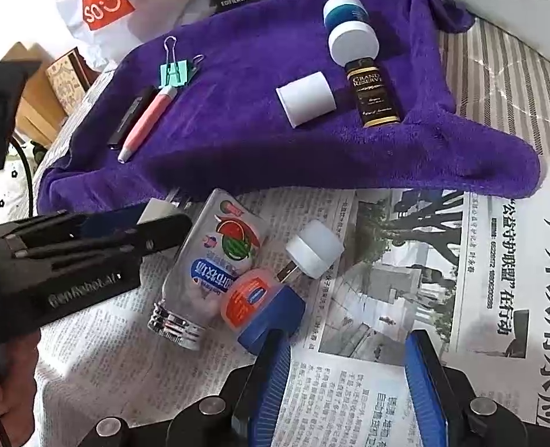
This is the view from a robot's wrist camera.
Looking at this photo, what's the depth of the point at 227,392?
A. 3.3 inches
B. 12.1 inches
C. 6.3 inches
A

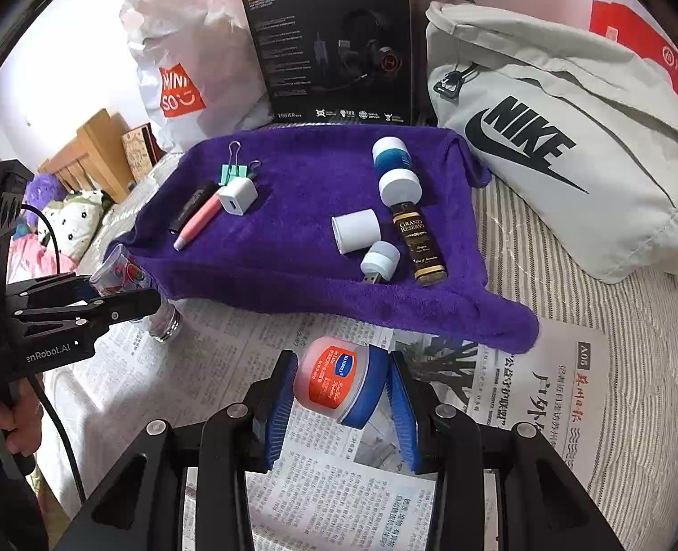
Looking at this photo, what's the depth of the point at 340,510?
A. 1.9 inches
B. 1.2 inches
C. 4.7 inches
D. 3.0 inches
C

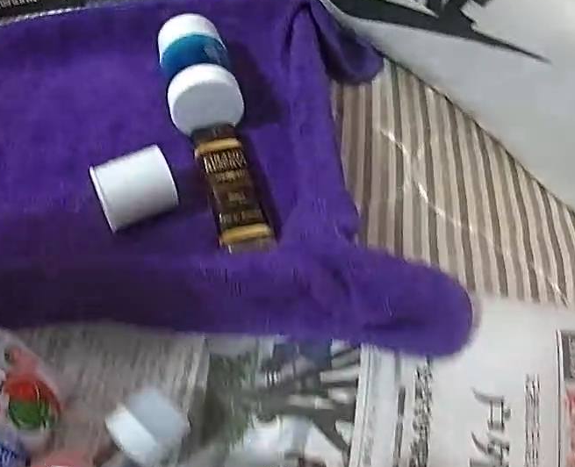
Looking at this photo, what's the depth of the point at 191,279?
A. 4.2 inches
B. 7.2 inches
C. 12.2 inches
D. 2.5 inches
B

